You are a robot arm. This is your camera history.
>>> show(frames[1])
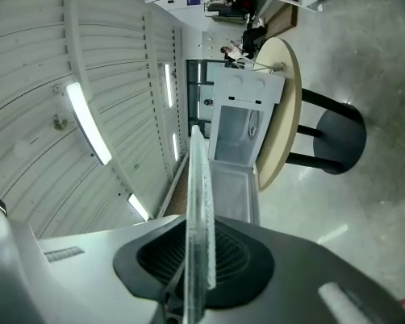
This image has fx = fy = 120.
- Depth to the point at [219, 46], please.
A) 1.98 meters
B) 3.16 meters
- B) 3.16 meters
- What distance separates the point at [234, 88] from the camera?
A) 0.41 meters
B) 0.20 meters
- A) 0.41 meters
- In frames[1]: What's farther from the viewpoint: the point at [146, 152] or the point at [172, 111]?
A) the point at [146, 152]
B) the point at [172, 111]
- B) the point at [172, 111]
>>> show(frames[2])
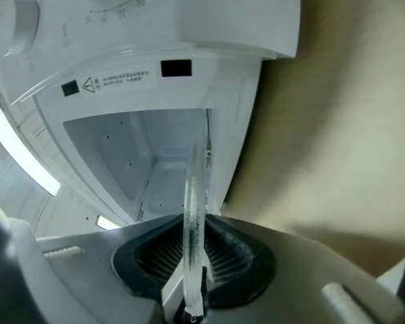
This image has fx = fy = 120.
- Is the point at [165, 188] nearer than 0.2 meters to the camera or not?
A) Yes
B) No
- B) No
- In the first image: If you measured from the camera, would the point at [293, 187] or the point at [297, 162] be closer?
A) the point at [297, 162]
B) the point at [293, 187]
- A) the point at [297, 162]
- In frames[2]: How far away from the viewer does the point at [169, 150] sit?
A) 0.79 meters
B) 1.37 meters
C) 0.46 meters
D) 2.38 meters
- C) 0.46 meters
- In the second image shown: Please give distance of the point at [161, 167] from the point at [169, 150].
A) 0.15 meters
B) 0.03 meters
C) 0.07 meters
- C) 0.07 meters
